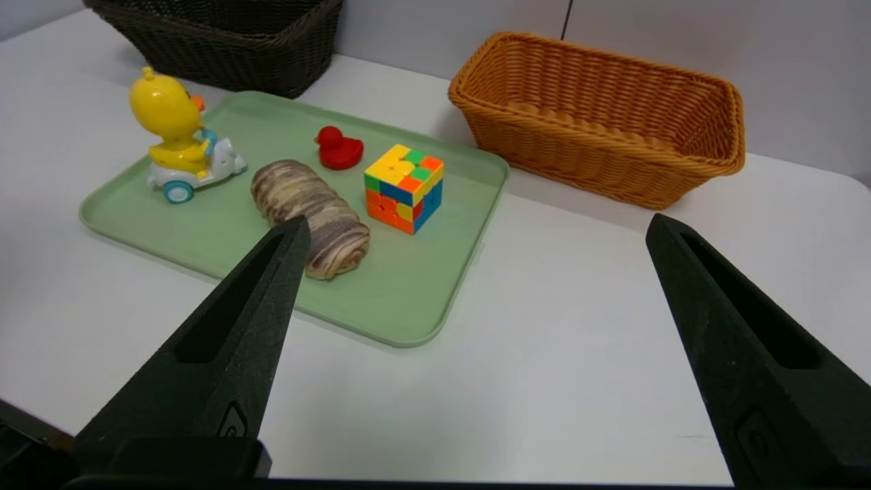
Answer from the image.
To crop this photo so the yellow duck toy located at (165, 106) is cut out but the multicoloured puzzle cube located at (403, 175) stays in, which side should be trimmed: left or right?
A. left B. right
A

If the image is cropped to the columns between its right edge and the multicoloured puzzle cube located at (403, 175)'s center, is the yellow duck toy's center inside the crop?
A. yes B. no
B

